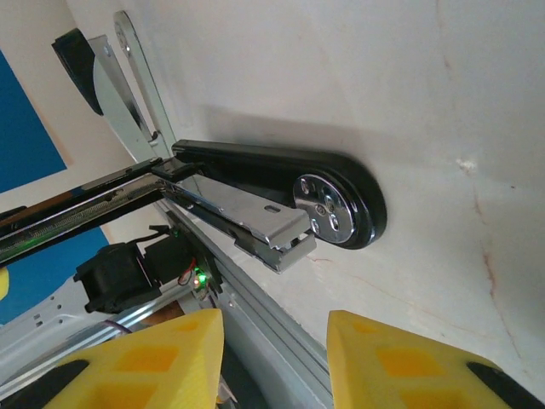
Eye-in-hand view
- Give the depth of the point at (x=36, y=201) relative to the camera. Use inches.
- approximately 25.7 in
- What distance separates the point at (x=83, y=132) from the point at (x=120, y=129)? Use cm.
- approximately 45.2 cm
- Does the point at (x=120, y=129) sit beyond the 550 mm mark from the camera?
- nope
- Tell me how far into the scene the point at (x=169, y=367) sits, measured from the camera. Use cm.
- approximately 6.3 cm
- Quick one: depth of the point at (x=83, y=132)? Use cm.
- approximately 66.6 cm
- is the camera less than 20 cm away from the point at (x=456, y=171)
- yep
